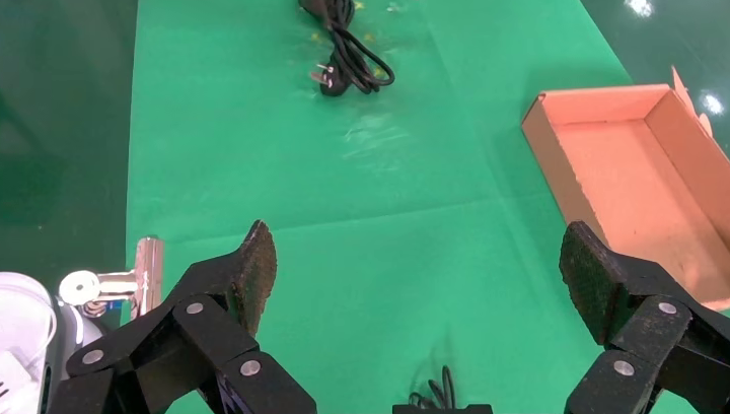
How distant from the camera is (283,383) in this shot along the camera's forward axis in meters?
0.079

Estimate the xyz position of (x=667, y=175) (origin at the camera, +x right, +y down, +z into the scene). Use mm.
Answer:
(343, -36, 481)

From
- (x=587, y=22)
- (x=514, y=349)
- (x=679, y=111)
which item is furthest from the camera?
(x=587, y=22)

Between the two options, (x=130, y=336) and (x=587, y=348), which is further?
(x=587, y=348)

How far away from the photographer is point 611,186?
1.518ft

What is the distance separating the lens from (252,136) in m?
0.429

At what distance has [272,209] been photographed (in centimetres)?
39.3

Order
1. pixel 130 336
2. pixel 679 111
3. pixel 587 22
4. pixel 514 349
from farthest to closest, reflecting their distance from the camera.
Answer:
pixel 587 22
pixel 679 111
pixel 514 349
pixel 130 336

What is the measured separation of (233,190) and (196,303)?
0.304 meters

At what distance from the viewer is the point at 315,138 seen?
1.447 ft

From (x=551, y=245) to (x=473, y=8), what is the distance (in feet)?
1.179

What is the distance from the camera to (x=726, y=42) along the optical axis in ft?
2.345

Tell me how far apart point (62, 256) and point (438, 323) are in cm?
30.0

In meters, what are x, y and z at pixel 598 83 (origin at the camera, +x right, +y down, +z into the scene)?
(0.304, -0.160, 0.558)

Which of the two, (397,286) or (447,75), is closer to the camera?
(397,286)

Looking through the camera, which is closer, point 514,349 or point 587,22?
point 514,349

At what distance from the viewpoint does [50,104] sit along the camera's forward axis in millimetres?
412

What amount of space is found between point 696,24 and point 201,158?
826mm

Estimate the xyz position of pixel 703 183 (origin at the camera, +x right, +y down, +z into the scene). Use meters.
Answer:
(0.368, -0.026, 0.459)

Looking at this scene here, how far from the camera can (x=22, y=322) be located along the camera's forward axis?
12.06 inches

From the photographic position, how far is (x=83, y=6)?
0.479 m

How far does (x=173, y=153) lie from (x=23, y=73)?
0.547ft

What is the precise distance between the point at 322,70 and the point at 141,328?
432 millimetres
